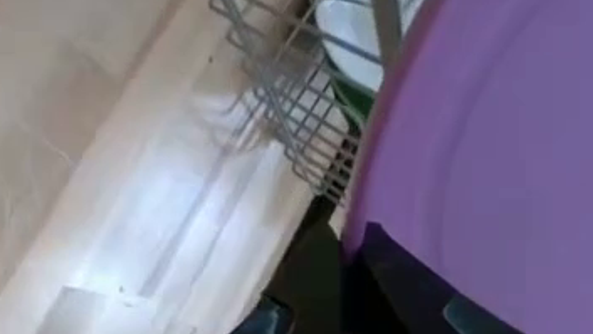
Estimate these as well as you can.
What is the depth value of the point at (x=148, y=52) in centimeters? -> 28.1 cm
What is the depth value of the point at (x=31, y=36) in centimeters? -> 22.0 cm
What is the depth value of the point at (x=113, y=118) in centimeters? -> 27.7 cm
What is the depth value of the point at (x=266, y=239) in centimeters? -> 49.7 cm
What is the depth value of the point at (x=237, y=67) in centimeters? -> 35.5 cm
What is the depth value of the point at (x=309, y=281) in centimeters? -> 7.8 cm
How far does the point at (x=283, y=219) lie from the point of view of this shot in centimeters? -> 51.5 cm
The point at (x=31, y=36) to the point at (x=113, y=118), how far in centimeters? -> 6.6 cm
